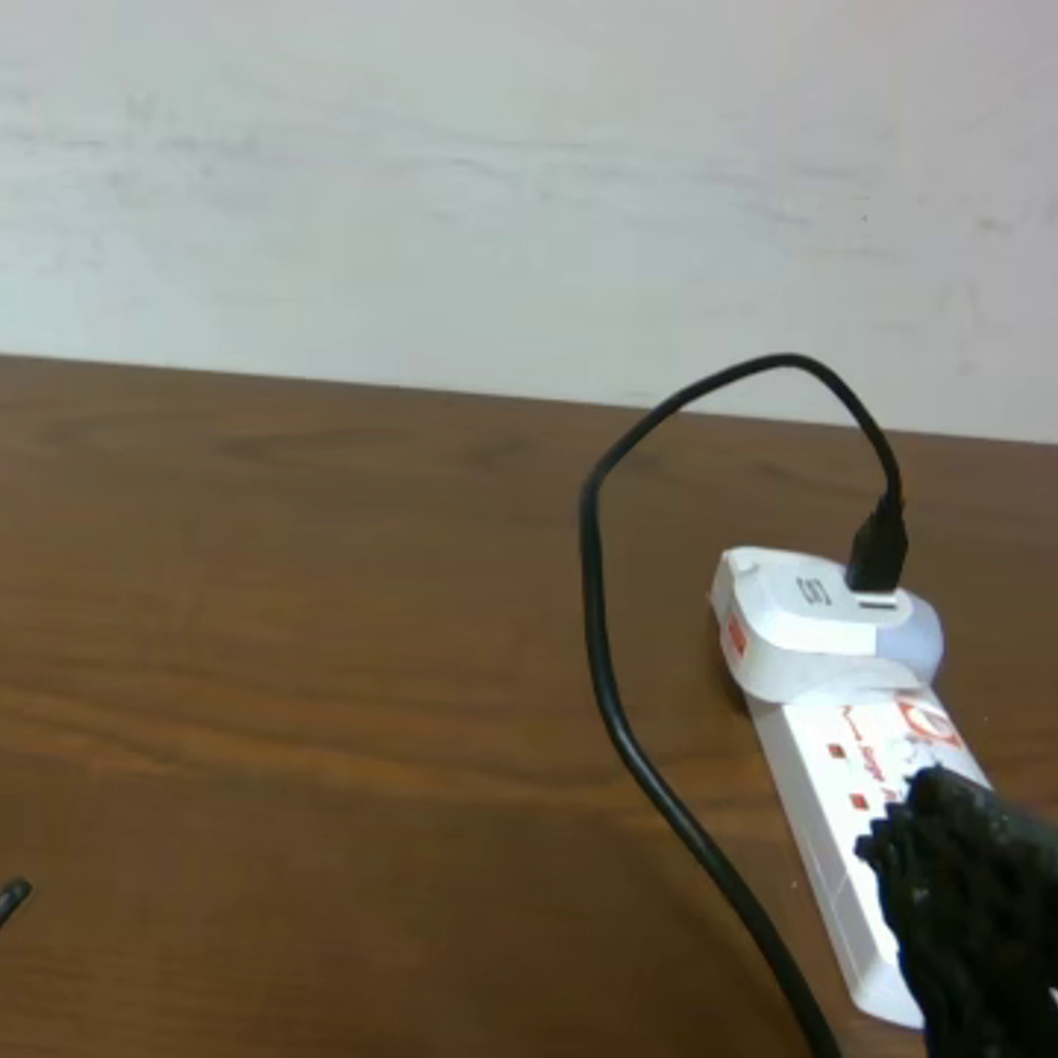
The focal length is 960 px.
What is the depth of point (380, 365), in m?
0.607
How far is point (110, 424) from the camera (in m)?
0.548
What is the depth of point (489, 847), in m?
0.305
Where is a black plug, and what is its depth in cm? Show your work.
Location: (880, 548)
Edge pixels: (869, 591), (891, 493)
Span in the image = √((891 - 869)² + (591 - 493)²) = 100 px
True span ≈ 3.6 cm
Depth = focal length · true span / span in the image = 960 · 3.6 / 100 = 34.6 cm
